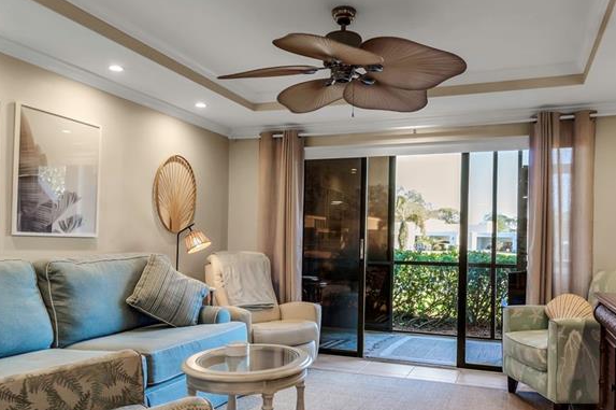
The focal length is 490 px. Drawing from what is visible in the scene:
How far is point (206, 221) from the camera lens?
16.2 ft

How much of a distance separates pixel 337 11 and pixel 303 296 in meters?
3.10

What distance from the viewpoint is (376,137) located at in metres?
4.79

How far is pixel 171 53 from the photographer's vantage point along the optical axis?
138 inches

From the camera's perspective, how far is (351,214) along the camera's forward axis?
502 cm

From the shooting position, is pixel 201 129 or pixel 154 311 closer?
pixel 154 311

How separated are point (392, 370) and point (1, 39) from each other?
12.4 feet

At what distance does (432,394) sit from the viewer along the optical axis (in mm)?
3595

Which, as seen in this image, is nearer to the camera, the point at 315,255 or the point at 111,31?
the point at 111,31

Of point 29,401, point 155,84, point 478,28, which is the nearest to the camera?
point 29,401

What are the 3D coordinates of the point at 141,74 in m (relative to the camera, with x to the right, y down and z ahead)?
(-1.18, -0.92, 3.66)

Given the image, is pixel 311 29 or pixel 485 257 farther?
pixel 485 257

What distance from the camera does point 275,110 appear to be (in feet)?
15.1

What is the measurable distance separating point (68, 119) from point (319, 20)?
1.86 meters

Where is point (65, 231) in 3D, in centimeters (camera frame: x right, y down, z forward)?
(-166, 20, 344)

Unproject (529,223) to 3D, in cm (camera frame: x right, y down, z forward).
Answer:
(190, 16, 408)

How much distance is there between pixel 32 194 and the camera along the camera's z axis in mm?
3235

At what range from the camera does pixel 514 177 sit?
4.41 metres

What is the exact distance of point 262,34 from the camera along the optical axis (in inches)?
126

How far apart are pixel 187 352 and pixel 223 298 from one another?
3.97ft

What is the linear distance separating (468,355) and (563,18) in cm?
299

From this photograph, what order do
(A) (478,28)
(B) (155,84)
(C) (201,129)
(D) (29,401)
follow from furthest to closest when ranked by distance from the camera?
(C) (201,129), (B) (155,84), (A) (478,28), (D) (29,401)

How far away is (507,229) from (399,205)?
1084mm
